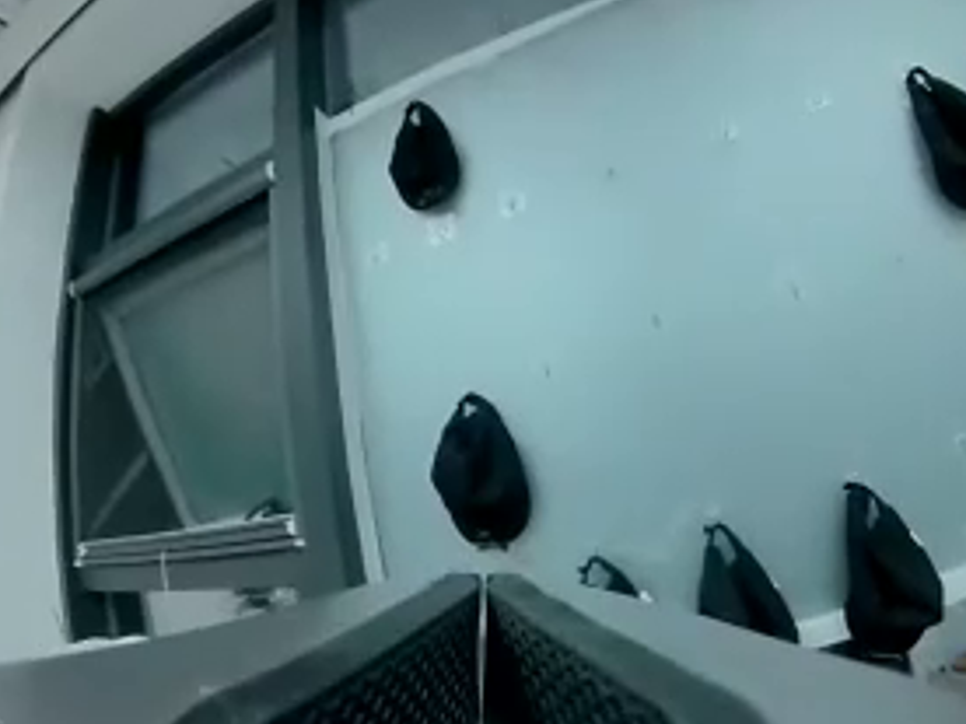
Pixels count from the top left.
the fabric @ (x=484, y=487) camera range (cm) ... 80
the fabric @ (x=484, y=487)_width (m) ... 0.14
